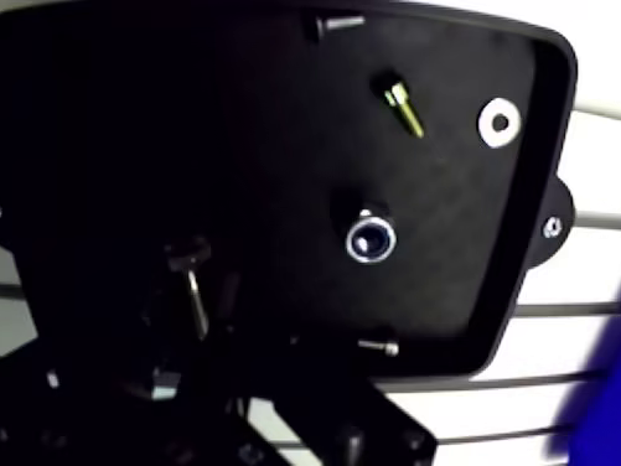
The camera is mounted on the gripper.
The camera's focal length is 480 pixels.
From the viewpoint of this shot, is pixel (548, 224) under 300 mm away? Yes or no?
yes

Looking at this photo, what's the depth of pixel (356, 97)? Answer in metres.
~0.152 m

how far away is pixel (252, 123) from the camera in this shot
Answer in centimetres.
~15.4 cm

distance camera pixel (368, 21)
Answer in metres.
~0.139 m

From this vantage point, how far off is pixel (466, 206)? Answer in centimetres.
~17.3 cm

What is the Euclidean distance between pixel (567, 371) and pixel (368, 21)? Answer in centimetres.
~21.1 cm

